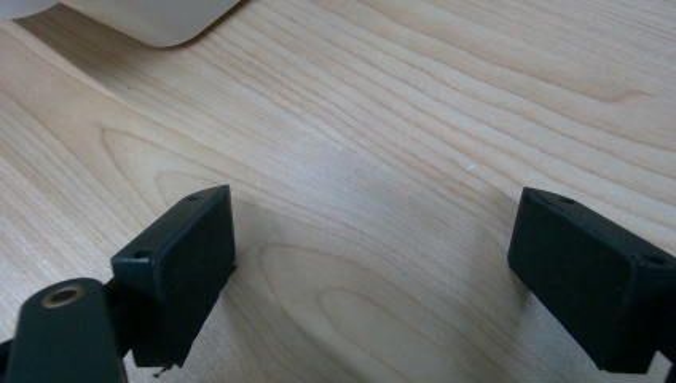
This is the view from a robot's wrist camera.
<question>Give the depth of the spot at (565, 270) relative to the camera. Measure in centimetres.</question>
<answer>7.0cm</answer>
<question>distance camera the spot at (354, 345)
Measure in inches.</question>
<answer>3.6in</answer>
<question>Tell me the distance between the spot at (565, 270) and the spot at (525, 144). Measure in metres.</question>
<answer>0.062m</answer>
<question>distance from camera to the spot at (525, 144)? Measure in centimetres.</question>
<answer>11.9cm</answer>
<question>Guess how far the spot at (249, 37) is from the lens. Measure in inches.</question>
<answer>5.7in</answer>
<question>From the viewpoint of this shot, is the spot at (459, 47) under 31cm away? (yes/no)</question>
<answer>yes</answer>
